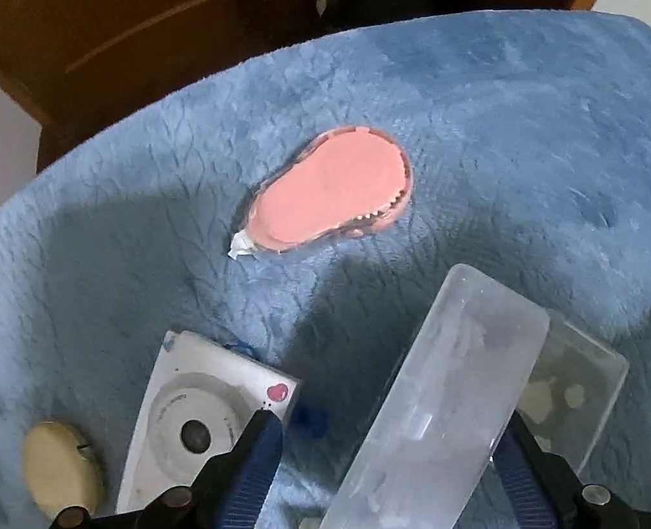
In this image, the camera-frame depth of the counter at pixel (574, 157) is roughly 16 centimeters.
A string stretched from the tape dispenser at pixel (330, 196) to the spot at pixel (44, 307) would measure 16 centimeters.
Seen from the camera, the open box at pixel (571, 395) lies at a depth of 14 centimeters.
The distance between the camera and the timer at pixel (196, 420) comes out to 13 centimeters.
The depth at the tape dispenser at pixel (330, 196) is 16 centimeters.
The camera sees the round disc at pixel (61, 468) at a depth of 14 centimeters.
